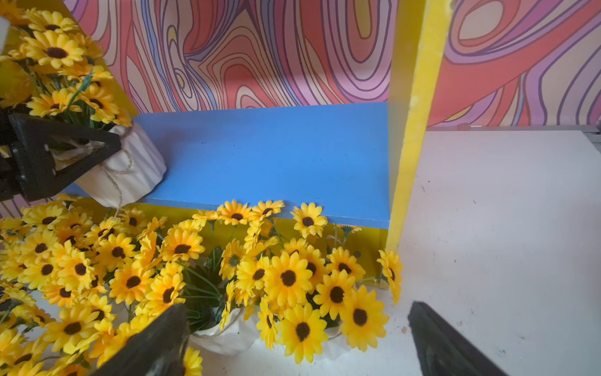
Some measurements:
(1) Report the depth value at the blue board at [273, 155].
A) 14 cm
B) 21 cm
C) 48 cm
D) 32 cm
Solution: D) 32 cm
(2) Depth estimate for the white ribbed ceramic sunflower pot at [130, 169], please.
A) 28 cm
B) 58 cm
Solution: A) 28 cm
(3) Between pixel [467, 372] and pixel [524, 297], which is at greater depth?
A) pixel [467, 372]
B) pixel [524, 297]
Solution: B) pixel [524, 297]
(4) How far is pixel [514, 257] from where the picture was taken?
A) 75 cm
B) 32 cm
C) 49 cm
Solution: B) 32 cm
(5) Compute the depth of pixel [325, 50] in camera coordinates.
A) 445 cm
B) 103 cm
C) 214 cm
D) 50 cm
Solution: D) 50 cm
